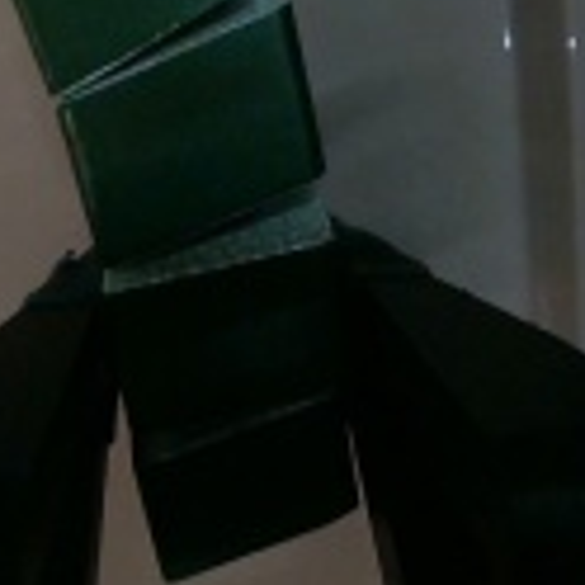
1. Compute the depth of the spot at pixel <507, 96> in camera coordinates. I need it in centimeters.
About 16.9 cm.
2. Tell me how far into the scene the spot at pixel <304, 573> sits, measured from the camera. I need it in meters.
0.196 m or so.
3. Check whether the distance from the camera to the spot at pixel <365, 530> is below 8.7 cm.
no
